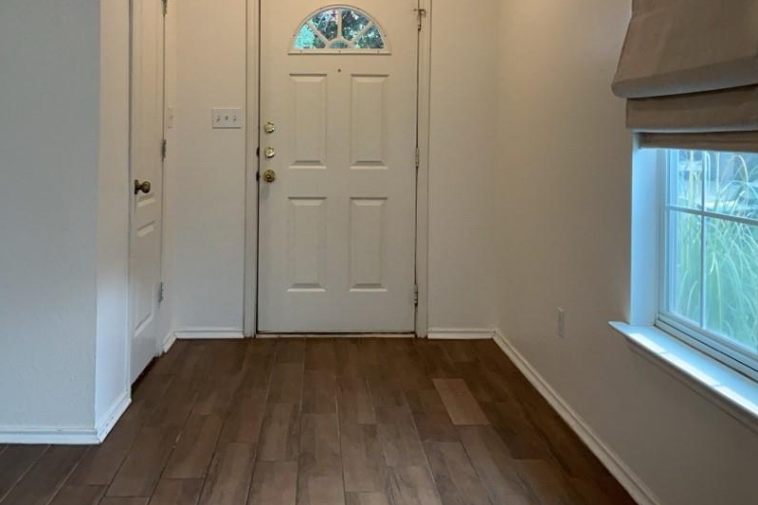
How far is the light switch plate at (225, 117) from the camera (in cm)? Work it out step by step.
Endpoints: (211, 118), (243, 118)
Actual span ≈ 18.4 cm
Span in pixels = 243 − 211 = 32 px
Focal length ≈ 760 px
Depth = focal length × actual span ÷ span in pixels = 760 × 18.4 ÷ 32 = 437.0 cm
